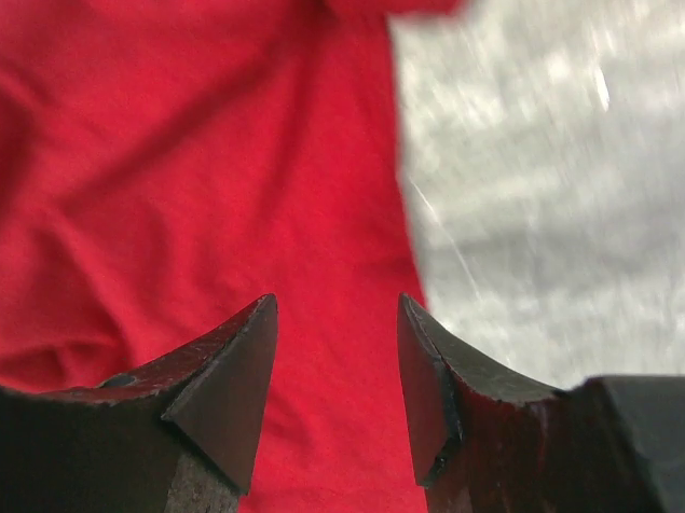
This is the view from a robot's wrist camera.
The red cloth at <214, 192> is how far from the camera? Its depth is about 8.2in.
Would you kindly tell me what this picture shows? It shows a red cloth on a light grey surface, seen between the two dark fingers of an open gripper.
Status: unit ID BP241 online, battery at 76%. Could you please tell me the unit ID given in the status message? BP241
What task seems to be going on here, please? Possibly handling or folding fabric
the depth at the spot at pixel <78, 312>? That's 8.9in.
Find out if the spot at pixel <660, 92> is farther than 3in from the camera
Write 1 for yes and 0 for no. 1
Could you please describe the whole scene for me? A piece of red fabric with some soft folds lies on a pale grey, slightly shiny surface, covering most of the left and middle of the view. Two dark gripper fingers reach in from the bottom corners, held apart over the scene.
